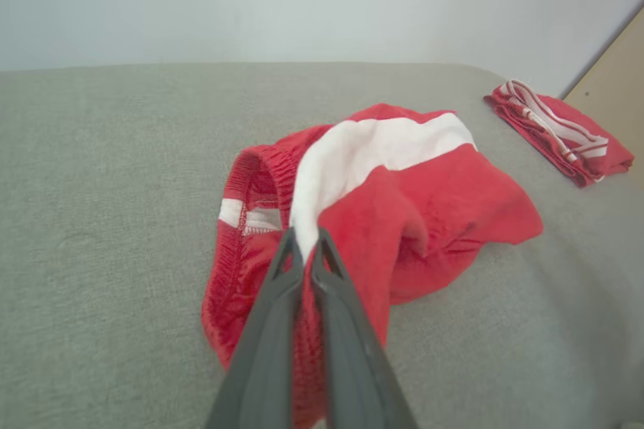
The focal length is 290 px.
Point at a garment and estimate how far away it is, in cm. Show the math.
Position in the image: (577, 145)
Edges: (504, 84), (611, 174)
Span in pixels = √((611 − 504)² + (174 − 84)²) = 140 px
True span ≈ 17.4 cm
Distance from the camera = focal length × true span ÷ span in pixels = 290 × 17.4 ÷ 140 = 36.0 cm
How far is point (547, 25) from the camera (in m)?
0.76
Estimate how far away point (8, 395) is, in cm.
12.7
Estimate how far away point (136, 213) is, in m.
0.19
